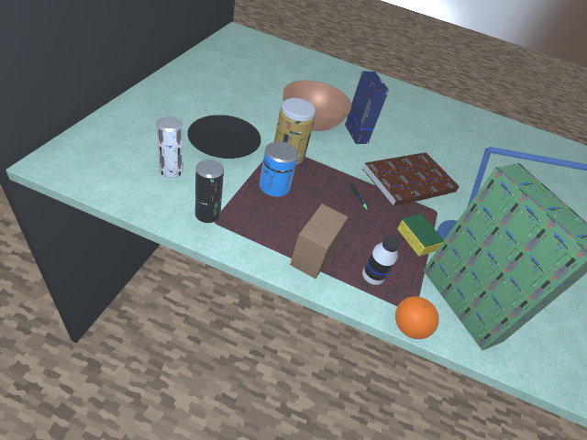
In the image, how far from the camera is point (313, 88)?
1209mm

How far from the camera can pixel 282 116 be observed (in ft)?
3.094

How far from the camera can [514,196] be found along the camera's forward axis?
2.099ft

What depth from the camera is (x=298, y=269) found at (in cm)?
80.4

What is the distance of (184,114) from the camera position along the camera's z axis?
3.599 ft

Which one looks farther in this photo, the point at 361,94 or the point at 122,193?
the point at 361,94

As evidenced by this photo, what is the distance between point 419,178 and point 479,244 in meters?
0.373

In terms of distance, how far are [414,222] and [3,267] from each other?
1.524m

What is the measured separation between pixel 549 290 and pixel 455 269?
18.5 cm

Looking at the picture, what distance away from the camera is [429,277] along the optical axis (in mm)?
851

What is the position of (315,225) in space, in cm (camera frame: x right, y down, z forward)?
(4.1, 1.0, 76.4)

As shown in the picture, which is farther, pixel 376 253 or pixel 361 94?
pixel 361 94

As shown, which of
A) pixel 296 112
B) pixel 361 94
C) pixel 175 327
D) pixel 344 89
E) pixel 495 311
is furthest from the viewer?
pixel 175 327

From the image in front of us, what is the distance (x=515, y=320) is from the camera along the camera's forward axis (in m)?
0.678

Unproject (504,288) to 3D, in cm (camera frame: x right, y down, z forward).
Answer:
(36.1, 11.7, 68.6)

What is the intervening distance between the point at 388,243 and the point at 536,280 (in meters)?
0.241

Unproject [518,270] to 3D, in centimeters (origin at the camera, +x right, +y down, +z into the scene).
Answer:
(36.7, 8.3, 65.6)

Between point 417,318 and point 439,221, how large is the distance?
36.2 centimetres

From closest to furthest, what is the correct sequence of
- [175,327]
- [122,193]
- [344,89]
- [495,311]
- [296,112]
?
[495,311] < [122,193] < [296,112] < [344,89] < [175,327]

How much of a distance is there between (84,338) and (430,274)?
3.941 ft

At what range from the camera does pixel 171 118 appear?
0.848 m

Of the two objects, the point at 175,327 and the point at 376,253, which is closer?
the point at 376,253

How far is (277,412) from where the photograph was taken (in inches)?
53.46
